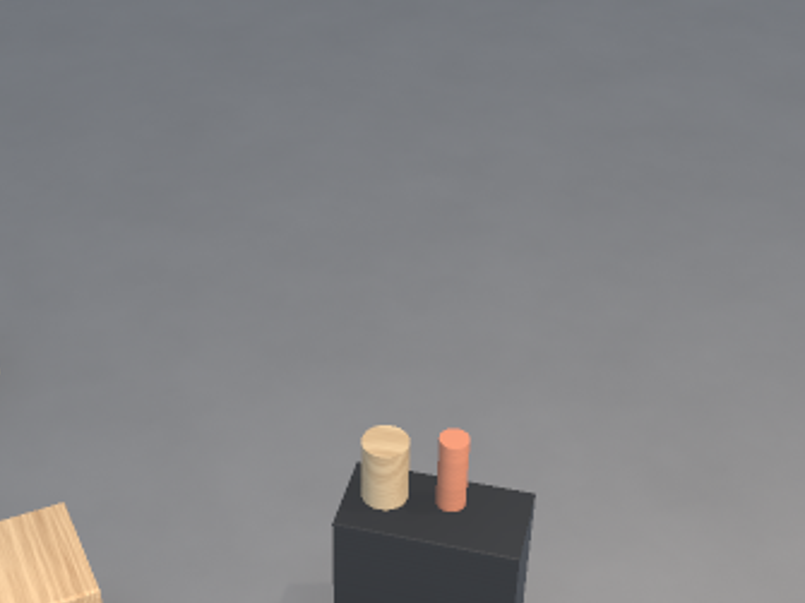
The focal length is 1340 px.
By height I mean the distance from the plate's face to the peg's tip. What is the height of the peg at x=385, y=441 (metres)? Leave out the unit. 0.03
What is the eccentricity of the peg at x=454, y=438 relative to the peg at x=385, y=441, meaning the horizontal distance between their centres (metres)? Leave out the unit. 0.03
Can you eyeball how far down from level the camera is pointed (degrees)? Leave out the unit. 36
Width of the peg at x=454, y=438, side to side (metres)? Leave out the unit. 0.01
